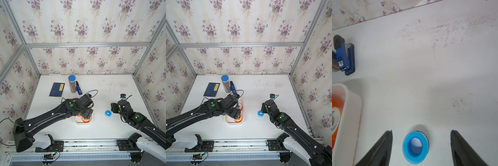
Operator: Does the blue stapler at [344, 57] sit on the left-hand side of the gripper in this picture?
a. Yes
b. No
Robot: a. Yes
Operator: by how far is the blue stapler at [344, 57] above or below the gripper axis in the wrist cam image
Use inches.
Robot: 0.6 in up
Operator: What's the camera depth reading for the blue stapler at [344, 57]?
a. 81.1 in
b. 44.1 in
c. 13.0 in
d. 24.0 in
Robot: c. 13.0 in
